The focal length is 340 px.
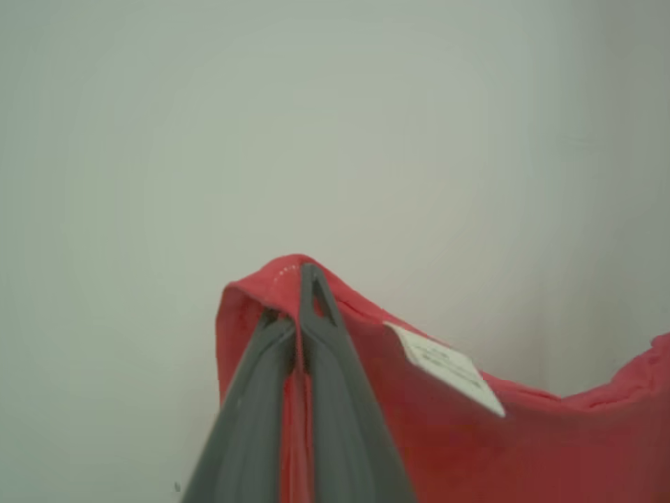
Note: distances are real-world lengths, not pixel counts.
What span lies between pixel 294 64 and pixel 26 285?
1.125 ft

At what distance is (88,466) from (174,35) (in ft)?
1.22

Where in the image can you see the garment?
[544, 440]

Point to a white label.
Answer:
[450, 367]

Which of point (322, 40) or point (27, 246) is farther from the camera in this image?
point (322, 40)

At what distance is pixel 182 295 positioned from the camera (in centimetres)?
22.8

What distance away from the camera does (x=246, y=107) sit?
356mm

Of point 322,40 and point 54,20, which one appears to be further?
point 322,40

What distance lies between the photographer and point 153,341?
219mm

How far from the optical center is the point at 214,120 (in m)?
0.33

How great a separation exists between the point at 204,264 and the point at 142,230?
0.157 ft

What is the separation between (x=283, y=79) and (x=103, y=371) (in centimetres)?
34.0

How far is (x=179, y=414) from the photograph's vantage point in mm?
229

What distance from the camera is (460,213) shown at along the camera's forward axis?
1.794 feet

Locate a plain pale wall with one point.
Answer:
(125, 175)

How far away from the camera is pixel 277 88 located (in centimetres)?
37.7

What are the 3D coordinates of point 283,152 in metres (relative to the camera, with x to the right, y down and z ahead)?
(-0.057, -0.110, 0.377)

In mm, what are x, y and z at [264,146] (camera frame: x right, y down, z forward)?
(-76, -113, 363)

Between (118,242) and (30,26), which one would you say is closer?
(118,242)

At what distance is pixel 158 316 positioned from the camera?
22.0cm
